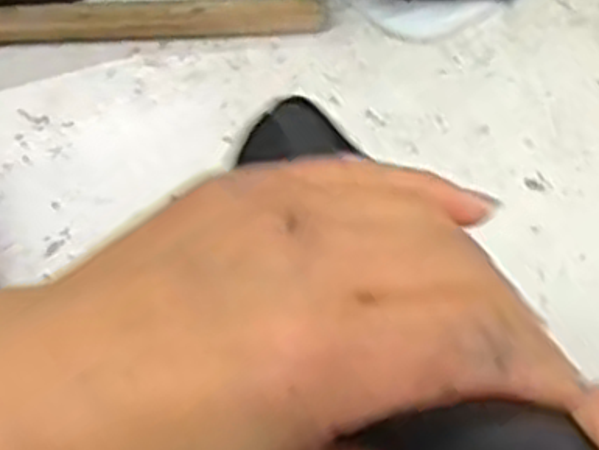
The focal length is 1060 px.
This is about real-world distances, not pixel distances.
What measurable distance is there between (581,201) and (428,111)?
9.7 centimetres

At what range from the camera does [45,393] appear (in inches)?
8.79

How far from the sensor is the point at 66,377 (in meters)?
0.222

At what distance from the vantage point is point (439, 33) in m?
0.606

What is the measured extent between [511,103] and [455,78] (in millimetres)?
35

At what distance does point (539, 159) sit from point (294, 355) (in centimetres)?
38.9

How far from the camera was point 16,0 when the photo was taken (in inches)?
24.20

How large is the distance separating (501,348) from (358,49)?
41.1cm

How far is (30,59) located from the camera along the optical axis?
0.614 metres

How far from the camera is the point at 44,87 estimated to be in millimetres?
608

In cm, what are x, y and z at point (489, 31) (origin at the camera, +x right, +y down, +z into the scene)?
(11.0, -11.2, 60.4)

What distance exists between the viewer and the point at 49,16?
61.9 cm

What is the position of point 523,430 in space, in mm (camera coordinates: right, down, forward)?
(50, 46, 240)

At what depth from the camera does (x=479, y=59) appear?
59.7 cm

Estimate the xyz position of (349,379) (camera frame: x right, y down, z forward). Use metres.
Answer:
(0.010, 0.029, 0.204)

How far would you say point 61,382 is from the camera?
0.222 metres
